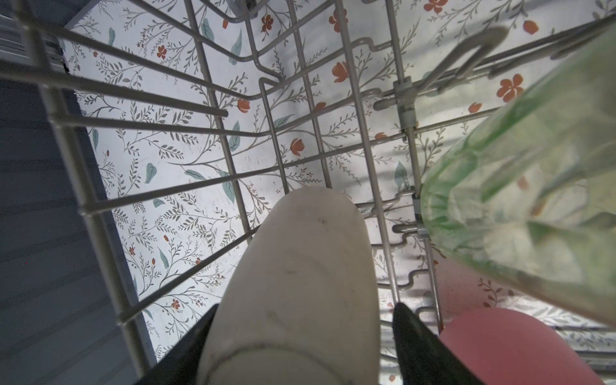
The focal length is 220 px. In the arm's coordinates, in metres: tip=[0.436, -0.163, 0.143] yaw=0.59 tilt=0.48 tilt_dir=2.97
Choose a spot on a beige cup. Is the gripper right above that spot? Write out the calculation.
Beige cup: pixel (300, 253)
Spot straight below the gripper: (351, 229)
Error right in the picture ≈ 0.001 m
Error up in the picture ≈ 0.030 m, ignoring height (the point only appears below the landing spot because of the viewpoint)
Picture right, in the arm's axes = (cos(yaw), sin(yaw)) = (cos(0.59), sin(0.59)) = (0.831, 0.556)
Picture up, in the arm's axes = (-sin(yaw), cos(yaw)) = (-0.556, 0.831)
Move = error right × picture right + error up × picture up = 0.001 × (0.831, 0.556) + 0.030 × (-0.556, 0.831) = (-0.016, 0.025) m
Target = tip + move = (0.436, -0.163) + (-0.016, 0.025) = (0.420, -0.138) m
Length of the move = √((-0.016)² + 0.025²) = 0.030 m
Lined up (within 0.02 m)? 0.030 ≥ 0.02, so no
